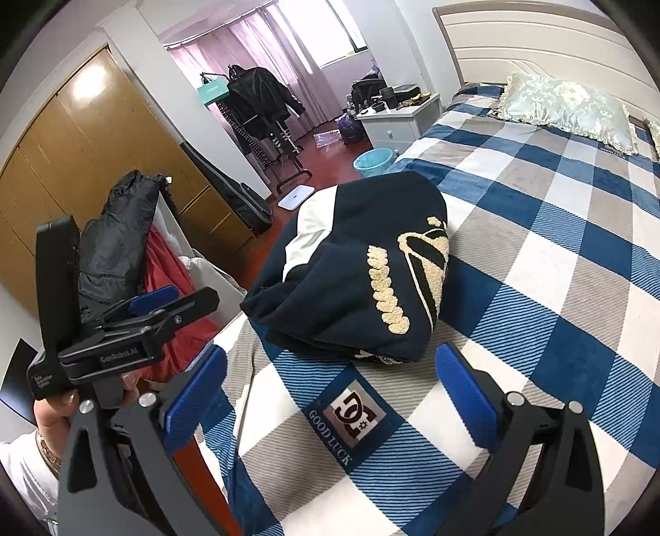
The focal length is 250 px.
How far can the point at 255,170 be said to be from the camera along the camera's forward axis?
220.6 centimetres

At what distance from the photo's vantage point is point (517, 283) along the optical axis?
397 mm

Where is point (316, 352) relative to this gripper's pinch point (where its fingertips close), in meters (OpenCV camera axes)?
(-0.030, 0.112, 0.344)

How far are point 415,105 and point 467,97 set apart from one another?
36.2 cm

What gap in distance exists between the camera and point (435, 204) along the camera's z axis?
41.9cm

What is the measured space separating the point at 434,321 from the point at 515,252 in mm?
322

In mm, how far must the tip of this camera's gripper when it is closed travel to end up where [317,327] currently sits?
204

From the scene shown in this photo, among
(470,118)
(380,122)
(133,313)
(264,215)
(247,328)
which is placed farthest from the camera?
(264,215)

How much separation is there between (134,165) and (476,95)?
6.589ft

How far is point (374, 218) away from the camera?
0.416m

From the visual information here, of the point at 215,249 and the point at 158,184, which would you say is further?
the point at 215,249

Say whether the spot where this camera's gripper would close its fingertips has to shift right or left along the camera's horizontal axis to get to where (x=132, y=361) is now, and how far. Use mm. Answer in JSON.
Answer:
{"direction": "left", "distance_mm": 108}

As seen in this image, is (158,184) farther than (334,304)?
Yes

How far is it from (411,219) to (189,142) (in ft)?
6.518

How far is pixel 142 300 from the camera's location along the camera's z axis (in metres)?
0.196

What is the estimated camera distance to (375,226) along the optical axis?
41.1 centimetres

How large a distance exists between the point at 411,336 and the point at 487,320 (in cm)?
22.2

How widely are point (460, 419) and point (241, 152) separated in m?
2.433

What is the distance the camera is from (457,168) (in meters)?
0.672

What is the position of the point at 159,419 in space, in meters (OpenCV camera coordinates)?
(-0.062, 0.052, 0.065)

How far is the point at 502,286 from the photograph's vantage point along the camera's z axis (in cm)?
41.0

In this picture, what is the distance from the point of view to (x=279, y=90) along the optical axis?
178.3cm

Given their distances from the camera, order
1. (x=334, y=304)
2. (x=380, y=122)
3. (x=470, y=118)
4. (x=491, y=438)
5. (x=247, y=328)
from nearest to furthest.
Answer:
(x=491, y=438) < (x=334, y=304) < (x=247, y=328) < (x=470, y=118) < (x=380, y=122)

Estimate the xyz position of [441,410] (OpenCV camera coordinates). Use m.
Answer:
(0.175, 0.215, 0.334)

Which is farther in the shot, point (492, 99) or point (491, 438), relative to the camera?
point (492, 99)

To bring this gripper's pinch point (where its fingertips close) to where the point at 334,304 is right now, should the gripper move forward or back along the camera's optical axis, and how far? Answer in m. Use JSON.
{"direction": "forward", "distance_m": 0.186}

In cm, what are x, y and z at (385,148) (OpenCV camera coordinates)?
(36.0, -84.0, 149.7)
